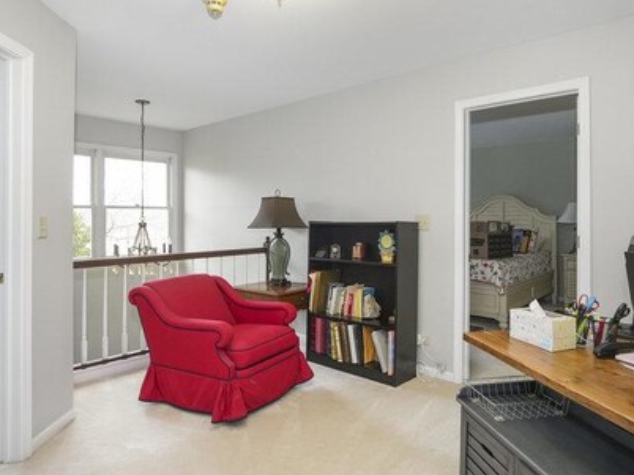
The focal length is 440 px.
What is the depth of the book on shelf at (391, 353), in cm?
334.5
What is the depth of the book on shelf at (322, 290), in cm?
384.3
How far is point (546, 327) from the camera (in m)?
1.752
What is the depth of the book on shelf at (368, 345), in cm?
350.6
